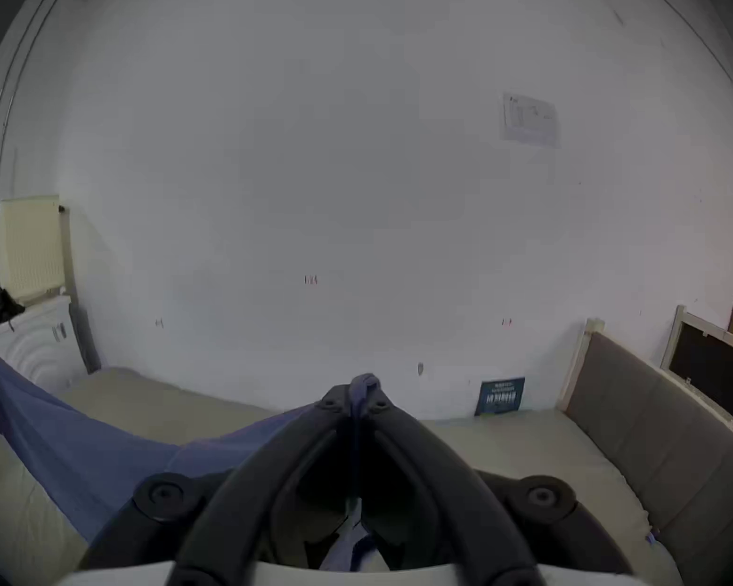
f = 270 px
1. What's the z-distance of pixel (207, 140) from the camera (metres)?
0.671 m
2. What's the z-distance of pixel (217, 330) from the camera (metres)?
0.829 m
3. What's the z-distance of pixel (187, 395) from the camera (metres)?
0.857 m
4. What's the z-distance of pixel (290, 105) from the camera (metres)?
0.644 m
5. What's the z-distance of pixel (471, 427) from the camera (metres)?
0.786 m
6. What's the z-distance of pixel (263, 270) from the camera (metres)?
0.773 m
